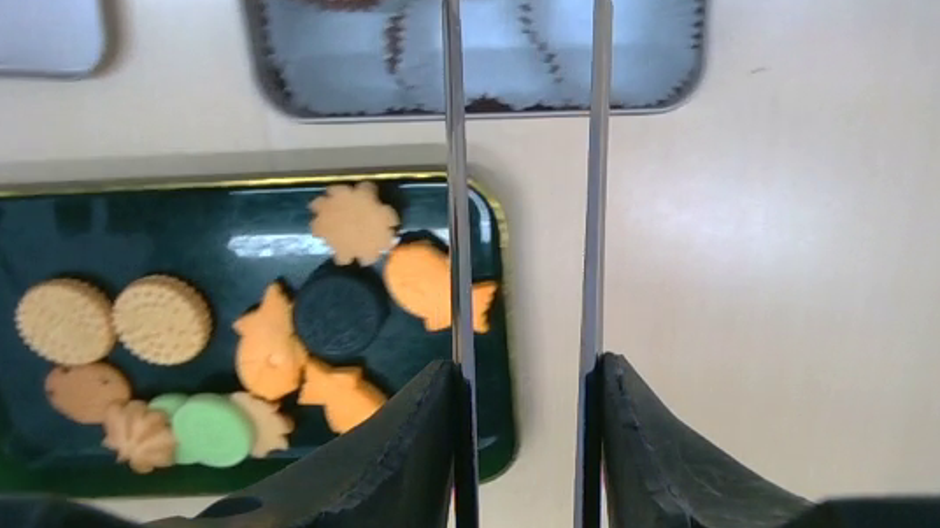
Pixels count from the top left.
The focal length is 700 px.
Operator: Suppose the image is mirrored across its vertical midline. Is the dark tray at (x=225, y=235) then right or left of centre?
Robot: Right
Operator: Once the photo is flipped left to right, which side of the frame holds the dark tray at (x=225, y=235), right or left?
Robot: Right
